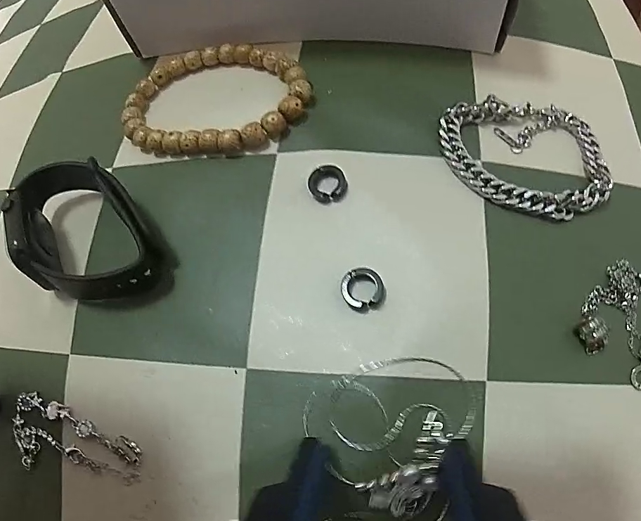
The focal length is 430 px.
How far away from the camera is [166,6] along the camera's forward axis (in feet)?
0.558

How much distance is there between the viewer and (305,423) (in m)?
0.127

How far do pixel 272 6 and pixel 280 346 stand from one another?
0.478 ft

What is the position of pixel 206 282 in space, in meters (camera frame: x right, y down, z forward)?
(-0.040, 0.007, 0.149)

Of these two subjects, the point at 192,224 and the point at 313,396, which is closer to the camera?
the point at 313,396

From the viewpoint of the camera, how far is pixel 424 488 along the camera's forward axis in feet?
0.375

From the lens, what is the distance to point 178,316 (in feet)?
0.479

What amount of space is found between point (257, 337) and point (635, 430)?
13.3 cm

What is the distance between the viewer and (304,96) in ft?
0.546

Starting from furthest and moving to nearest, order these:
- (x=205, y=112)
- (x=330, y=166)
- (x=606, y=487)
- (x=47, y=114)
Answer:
(x=47, y=114), (x=205, y=112), (x=330, y=166), (x=606, y=487)

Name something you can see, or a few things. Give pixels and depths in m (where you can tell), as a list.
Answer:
- heavy silver chain bracelet [527, 158]
- charm [592, 334]: 0.119 m
- wooden bead bracelet [218, 95]
- pendant [408, 481]: 0.116 m

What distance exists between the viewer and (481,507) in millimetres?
76

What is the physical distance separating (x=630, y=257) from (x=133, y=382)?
18.7 cm

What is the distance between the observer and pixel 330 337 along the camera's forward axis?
0.446 feet

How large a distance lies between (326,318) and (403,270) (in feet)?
0.098

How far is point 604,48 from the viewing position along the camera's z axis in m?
0.172

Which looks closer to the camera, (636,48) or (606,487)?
(606,487)

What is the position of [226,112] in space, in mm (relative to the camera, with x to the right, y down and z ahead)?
(-41, -65, 177)
